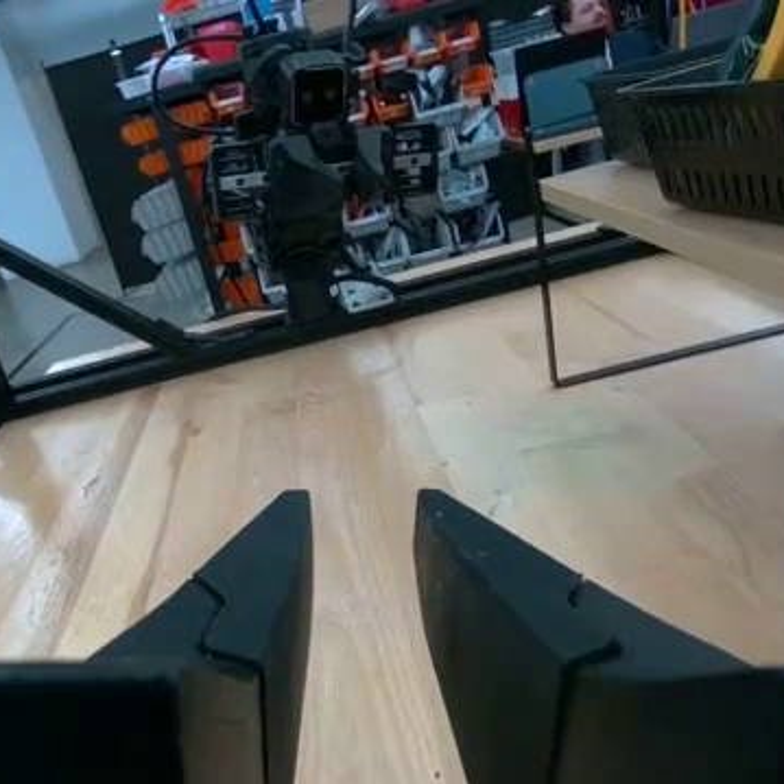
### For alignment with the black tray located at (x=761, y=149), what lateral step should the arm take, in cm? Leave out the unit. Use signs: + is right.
15.5

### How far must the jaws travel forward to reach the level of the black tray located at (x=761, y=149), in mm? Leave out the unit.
168

